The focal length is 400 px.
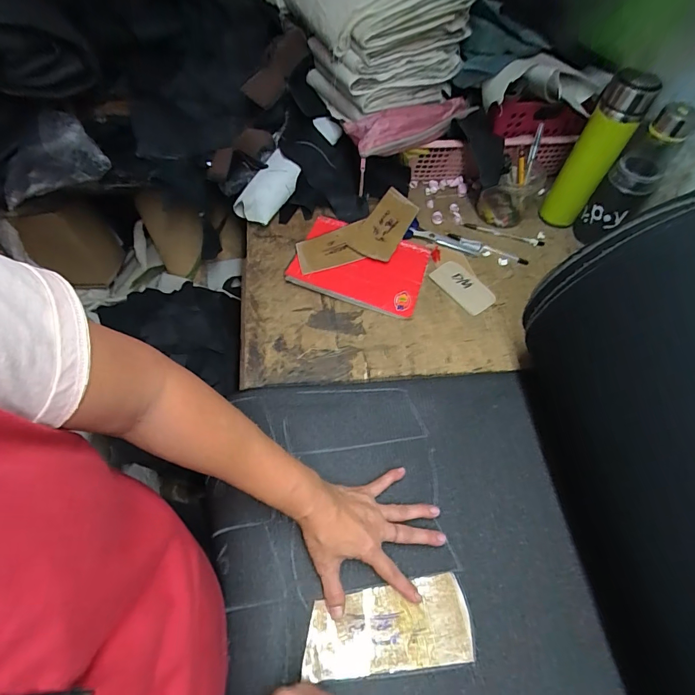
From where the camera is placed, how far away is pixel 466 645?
38.2 centimetres

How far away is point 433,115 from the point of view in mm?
645

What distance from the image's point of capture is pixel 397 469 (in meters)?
0.464

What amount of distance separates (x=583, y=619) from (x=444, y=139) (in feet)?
2.185

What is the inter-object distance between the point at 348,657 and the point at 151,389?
0.310 meters

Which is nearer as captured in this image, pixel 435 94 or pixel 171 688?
pixel 171 688

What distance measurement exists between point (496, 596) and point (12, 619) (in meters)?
0.403

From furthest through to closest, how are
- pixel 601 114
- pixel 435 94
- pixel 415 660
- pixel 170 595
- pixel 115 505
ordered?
1. pixel 435 94
2. pixel 601 114
3. pixel 415 660
4. pixel 170 595
5. pixel 115 505

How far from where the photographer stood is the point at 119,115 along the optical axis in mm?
700

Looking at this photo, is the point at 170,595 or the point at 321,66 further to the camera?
the point at 321,66

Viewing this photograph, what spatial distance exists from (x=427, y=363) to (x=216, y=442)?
0.311m

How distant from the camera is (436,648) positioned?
0.381 m

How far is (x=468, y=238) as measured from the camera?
681mm

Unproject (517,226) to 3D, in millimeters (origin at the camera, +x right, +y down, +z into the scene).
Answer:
(298, -212, 697)

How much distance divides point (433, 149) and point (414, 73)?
0.114 meters

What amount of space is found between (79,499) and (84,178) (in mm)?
660

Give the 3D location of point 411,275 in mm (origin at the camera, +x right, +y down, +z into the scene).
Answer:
(98, -110, 611)

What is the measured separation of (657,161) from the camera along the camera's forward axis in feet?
1.853

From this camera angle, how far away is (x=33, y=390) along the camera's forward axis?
8.73 inches

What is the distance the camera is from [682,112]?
0.513m

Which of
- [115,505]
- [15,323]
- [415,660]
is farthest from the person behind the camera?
[415,660]

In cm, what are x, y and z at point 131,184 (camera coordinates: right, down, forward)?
(-39.6, -29.9, 72.8)

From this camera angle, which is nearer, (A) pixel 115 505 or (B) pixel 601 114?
(A) pixel 115 505
